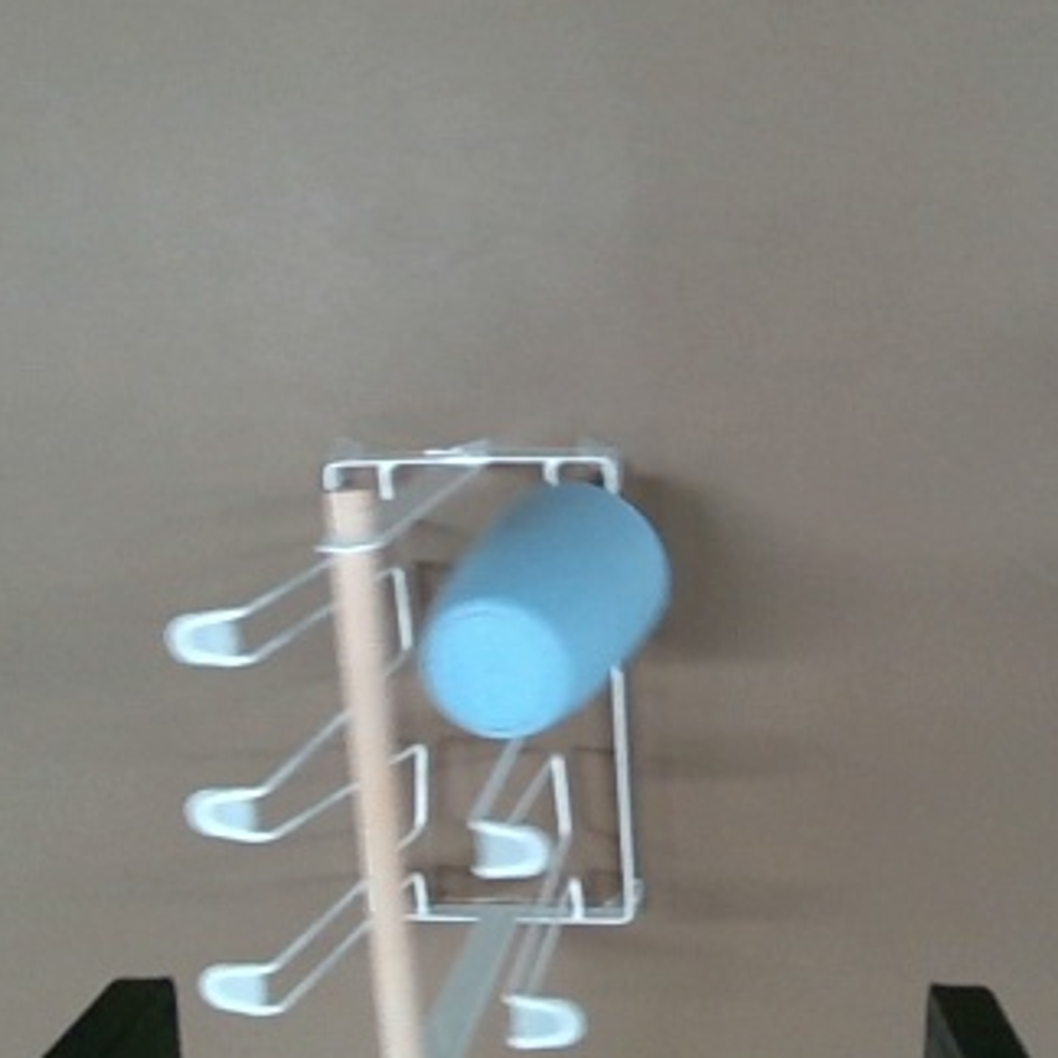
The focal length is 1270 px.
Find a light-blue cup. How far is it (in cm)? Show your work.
Position in the image: (550, 602)
Edge pixels: (473, 545), (605, 676)
Apparent span = sqrt((605 - 473)^2 + (676 - 545)^2) = 186 px
True span: about 7.0 cm
Distance from the camera = focal length * true span / apparent span = 1270 * 7.0 / 186 = 47.8 cm
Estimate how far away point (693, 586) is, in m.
0.58
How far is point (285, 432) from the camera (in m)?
0.59
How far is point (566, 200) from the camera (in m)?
0.55
